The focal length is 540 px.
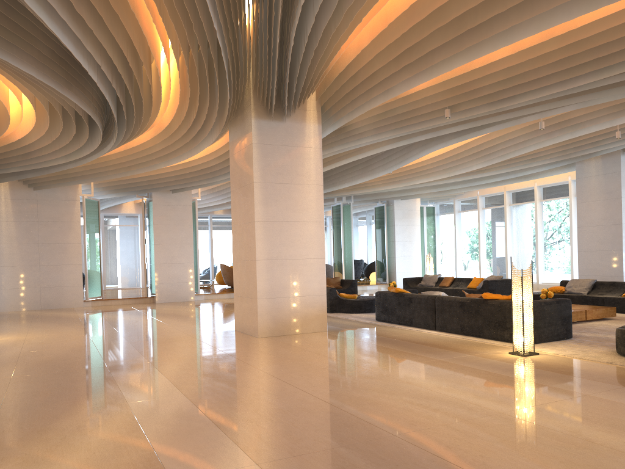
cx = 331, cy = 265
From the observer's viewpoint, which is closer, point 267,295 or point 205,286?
point 267,295

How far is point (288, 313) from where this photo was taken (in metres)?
8.95

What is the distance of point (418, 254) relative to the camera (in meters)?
21.9

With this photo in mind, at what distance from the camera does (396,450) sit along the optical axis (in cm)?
344

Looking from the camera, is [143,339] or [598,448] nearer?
[598,448]

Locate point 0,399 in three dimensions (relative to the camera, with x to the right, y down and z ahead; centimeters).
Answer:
(-310, 126, 509)

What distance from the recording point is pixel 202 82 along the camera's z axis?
9.34m

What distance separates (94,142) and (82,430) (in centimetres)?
787

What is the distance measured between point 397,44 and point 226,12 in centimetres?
235

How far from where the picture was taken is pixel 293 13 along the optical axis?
5.32 meters

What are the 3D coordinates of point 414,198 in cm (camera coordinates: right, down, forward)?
(323, -263, 2108)

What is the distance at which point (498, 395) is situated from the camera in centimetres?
472

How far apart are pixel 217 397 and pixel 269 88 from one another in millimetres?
4900

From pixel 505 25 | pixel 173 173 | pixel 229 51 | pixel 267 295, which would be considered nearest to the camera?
pixel 505 25

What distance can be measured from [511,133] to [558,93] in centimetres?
396

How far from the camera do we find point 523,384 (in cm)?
509

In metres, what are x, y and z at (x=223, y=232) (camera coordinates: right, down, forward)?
(-5.21, -1.58, 26.08)

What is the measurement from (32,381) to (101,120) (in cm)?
480

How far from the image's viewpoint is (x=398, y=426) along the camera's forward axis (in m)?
3.93

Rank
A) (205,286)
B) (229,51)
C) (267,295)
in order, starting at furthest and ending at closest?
1. (205,286)
2. (267,295)
3. (229,51)

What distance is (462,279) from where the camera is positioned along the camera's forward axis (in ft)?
51.1

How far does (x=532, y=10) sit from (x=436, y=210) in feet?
58.8
